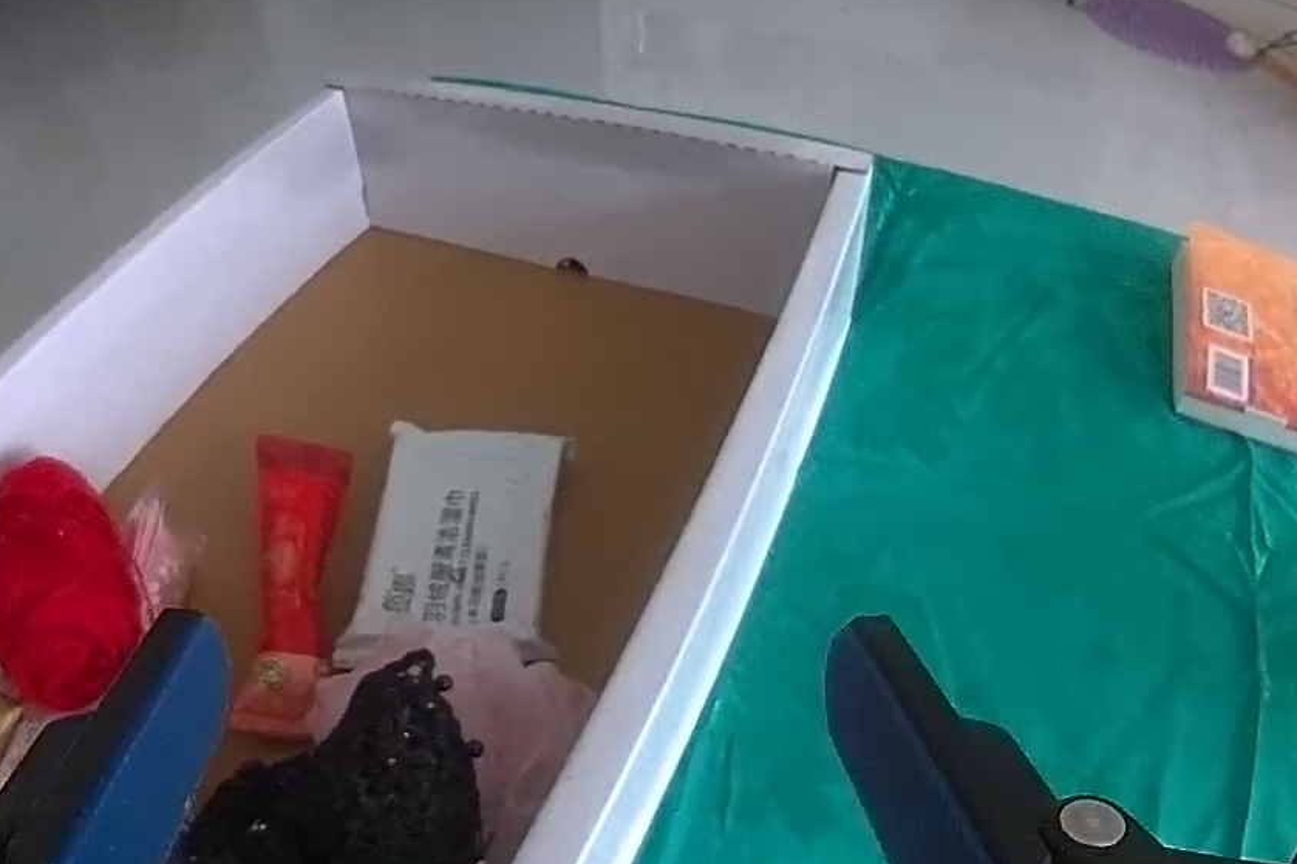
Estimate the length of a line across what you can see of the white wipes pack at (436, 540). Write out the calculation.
Actual span: about 7.6 cm
Edge pixels: (375, 531), (547, 557)
Span in the image = sqrt((547 - 375)^2 + (557 - 531)^2) = 174 px
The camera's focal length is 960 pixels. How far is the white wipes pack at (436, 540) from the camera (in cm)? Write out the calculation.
Distance from the camera = focal length * actual span / span in the image = 960 * 7.6 / 174 = 41.9 cm
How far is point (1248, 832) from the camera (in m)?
0.242
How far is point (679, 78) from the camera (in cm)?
186.3
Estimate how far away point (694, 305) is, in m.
0.495
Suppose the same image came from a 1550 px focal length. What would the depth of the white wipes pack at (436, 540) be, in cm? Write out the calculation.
Distance from the camera = focal length * actual span / span in the image = 1550 * 7.6 / 174 = 67.7 cm
